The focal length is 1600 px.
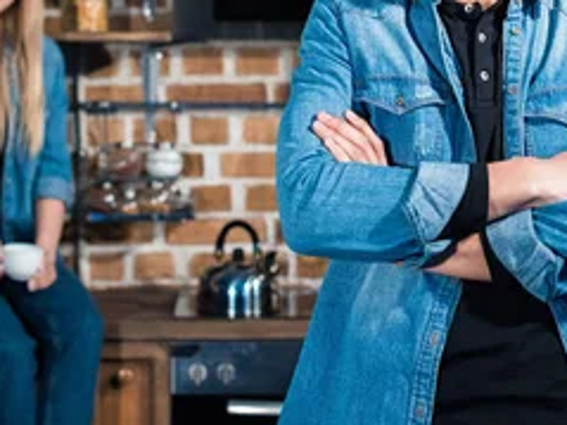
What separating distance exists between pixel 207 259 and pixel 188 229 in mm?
89

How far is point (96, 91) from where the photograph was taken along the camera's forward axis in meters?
3.92

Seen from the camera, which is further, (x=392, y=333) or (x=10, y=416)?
(x=10, y=416)

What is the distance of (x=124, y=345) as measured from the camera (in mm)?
3367

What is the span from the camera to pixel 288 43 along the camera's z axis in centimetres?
391

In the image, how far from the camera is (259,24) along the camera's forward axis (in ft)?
11.7

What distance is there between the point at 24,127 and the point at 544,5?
75.0 inches

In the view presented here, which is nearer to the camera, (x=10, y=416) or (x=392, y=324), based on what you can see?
(x=392, y=324)

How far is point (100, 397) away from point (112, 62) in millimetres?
918

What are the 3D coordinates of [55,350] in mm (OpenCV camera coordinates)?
(-456, 275, 3238)

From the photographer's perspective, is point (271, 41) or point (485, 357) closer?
point (485, 357)

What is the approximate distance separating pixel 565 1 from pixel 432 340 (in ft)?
1.29

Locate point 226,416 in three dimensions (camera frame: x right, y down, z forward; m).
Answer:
(-0.12, 0.43, 3.38)

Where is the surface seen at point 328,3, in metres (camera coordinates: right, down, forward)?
(0.05, -0.23, 1.75)

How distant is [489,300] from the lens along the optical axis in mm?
1622

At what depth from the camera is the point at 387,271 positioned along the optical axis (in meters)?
1.65

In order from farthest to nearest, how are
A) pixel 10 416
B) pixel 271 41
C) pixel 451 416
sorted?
pixel 271 41, pixel 10 416, pixel 451 416

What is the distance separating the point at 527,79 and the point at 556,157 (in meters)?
0.09

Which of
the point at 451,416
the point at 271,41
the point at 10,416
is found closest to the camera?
the point at 451,416

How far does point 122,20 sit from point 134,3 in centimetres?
5

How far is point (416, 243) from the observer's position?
161cm

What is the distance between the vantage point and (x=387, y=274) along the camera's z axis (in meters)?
1.64

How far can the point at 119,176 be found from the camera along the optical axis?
374 cm
